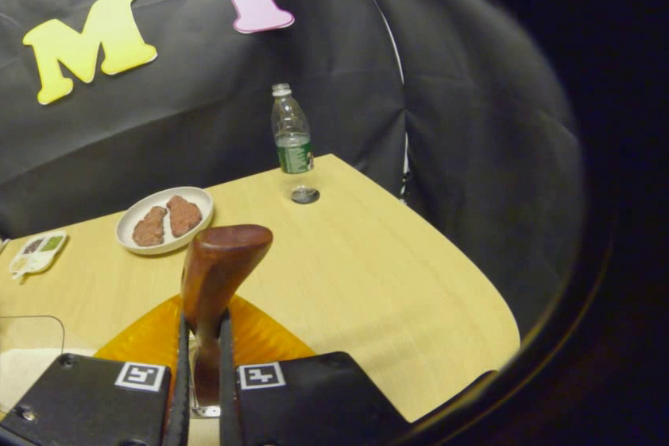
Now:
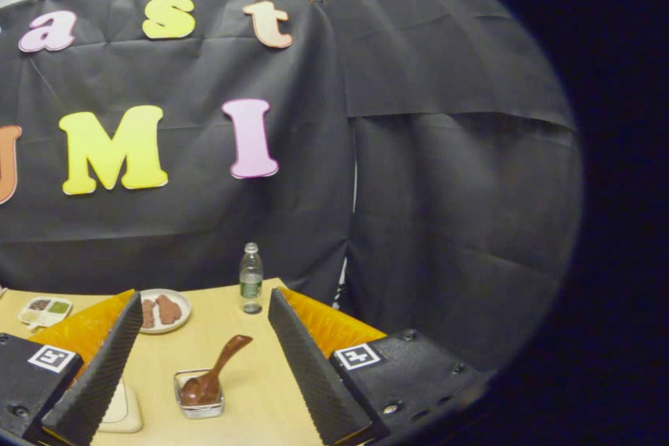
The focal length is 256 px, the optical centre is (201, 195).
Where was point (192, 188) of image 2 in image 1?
[190, 54]
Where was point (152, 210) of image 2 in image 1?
[145, 91]
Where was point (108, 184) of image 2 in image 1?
[87, 76]
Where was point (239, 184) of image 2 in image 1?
[249, 40]
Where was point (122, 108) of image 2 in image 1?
[87, 4]
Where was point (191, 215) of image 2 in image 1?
[198, 88]
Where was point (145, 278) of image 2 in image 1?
[158, 181]
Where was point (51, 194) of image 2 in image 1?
[28, 112]
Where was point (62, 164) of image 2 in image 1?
[33, 77]
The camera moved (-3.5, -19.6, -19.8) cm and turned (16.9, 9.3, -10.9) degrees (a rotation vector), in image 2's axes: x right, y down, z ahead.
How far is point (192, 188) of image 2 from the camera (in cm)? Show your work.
In image 1: (190, 54)
Lens distortion: too large to triangulate
Depth ≈ 83.2 cm
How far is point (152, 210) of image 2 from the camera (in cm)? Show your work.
In image 1: (145, 91)
Lens distortion: too large to triangulate
Depth ≈ 81.8 cm
